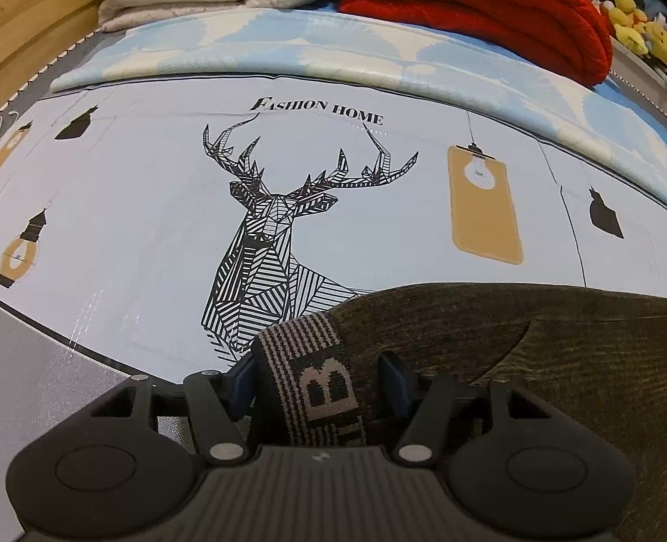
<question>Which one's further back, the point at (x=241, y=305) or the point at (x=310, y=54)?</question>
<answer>The point at (x=310, y=54).</answer>
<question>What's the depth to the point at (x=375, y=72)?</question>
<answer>303 millimetres.</answer>
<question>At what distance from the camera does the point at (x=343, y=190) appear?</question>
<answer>219 millimetres.</answer>
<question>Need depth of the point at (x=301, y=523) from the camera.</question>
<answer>40 millimetres.</answer>
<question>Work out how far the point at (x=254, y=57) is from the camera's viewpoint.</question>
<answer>315 millimetres.</answer>
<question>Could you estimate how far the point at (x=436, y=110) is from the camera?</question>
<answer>284 millimetres.</answer>
